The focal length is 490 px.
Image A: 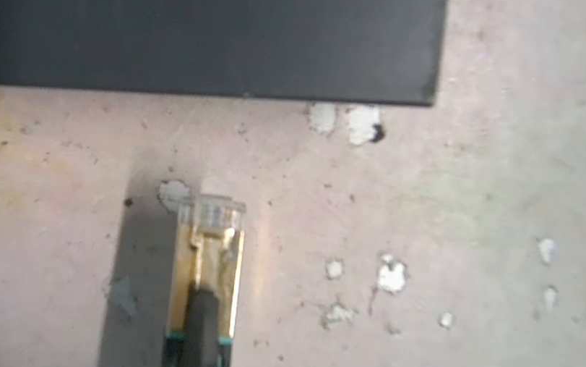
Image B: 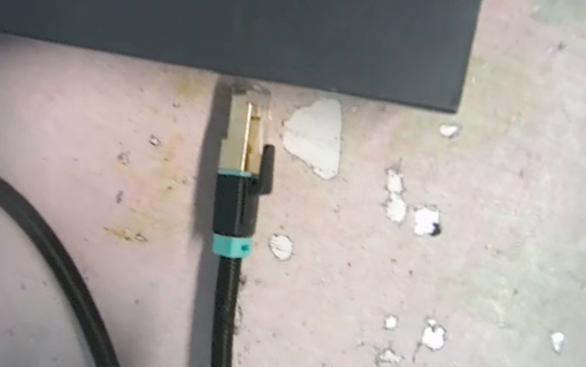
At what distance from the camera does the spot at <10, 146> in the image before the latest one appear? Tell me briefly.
Roughly 0.090 m from the viewpoint.
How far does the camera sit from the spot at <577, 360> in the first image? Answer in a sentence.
I'd say 0.122 m.
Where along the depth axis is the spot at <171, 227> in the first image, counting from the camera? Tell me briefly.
0.099 m from the camera.
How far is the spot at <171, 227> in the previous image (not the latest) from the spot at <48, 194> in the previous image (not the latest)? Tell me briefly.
Roughly 0.027 m.
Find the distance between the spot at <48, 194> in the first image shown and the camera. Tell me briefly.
0.093 m from the camera.
